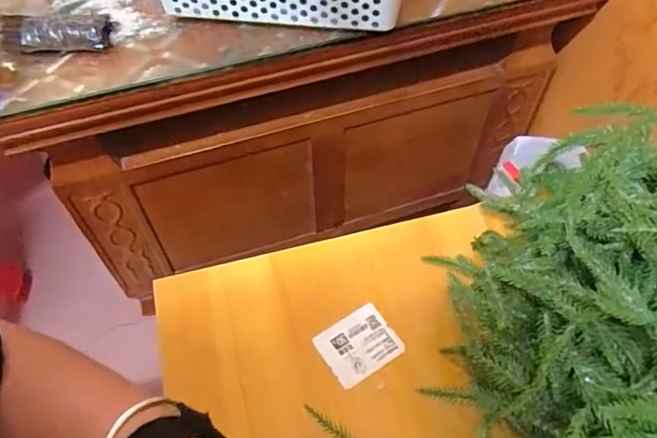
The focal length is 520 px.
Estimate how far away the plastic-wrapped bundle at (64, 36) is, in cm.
58.2
